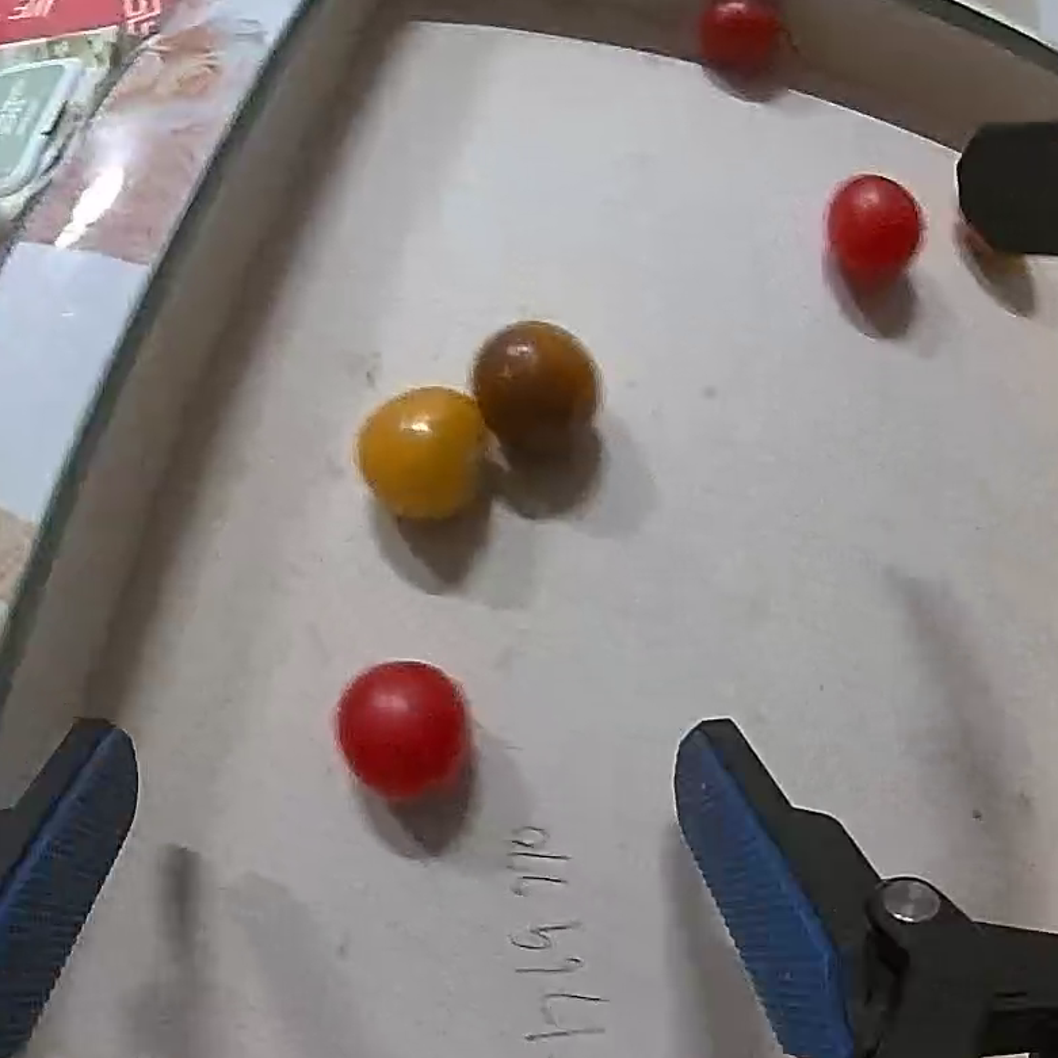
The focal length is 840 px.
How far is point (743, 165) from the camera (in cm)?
17.2
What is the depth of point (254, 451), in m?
0.158
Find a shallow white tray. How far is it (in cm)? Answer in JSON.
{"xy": [871, 664], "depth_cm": 13.6}
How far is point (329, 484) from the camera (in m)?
0.154
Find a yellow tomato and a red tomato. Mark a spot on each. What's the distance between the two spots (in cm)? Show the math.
Yellow tomato: pixel (424, 451), depth ≈ 13.4 cm
Red tomato: pixel (404, 725), depth ≈ 12.2 cm
Difference across the image ≈ 4.1 cm
Depth difference = 13.4 − 12.2 = 1.2 cm
Total distance = √(difference across the image² + depth difference²) = √(4.1² + 1.2²) = 4.3 cm
